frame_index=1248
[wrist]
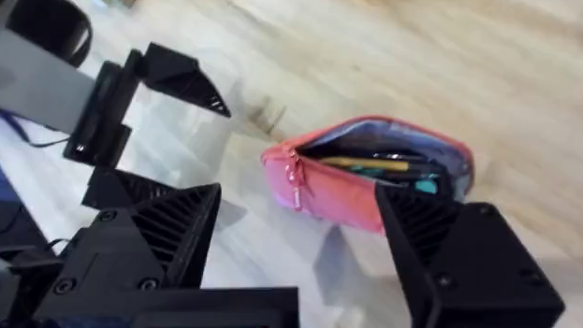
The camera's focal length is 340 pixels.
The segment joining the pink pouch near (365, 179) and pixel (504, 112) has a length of 189 millimetres.
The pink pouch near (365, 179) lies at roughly 338 millimetres from the camera.
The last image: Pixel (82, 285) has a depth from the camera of 112 millimetres.
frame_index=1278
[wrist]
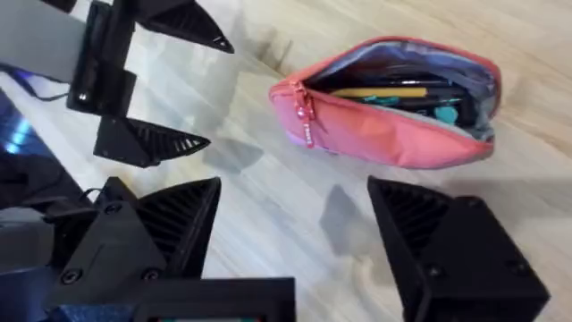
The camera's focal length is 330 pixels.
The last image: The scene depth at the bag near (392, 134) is 301 millimetres.
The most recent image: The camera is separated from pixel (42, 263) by 348 millimetres.
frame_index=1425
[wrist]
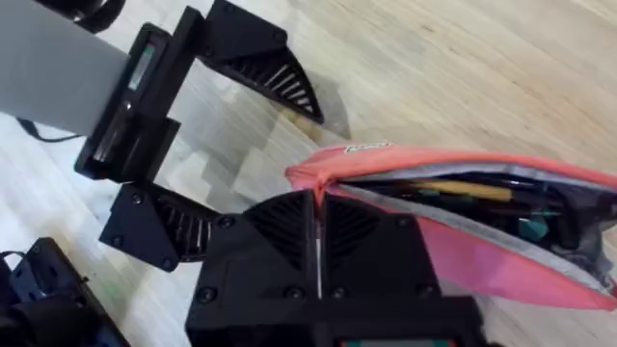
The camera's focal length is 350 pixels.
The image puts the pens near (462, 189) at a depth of 255 millimetres.
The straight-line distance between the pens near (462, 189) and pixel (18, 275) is 485 millimetres.
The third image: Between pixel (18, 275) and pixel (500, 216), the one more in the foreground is pixel (500, 216).
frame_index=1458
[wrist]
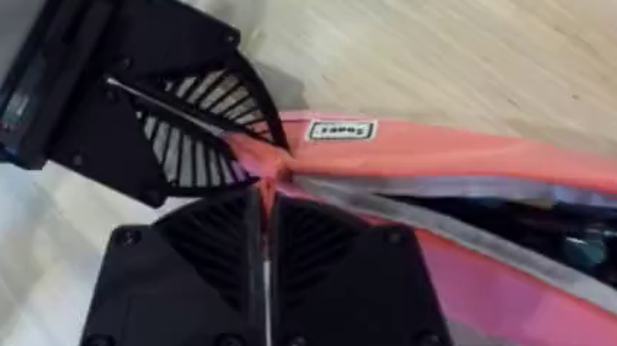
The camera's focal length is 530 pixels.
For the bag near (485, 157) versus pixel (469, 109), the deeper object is pixel (469, 109).
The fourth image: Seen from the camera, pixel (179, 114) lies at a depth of 232 millimetres.
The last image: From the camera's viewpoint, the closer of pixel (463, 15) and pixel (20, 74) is pixel (20, 74).
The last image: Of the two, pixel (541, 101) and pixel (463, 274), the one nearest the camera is pixel (463, 274).
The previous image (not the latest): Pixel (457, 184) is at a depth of 255 millimetres.
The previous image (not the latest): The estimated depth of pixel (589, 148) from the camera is 276 millimetres.
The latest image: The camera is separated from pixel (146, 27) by 220 millimetres.
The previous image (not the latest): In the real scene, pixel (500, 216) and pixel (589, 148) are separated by 96 millimetres, point to point.
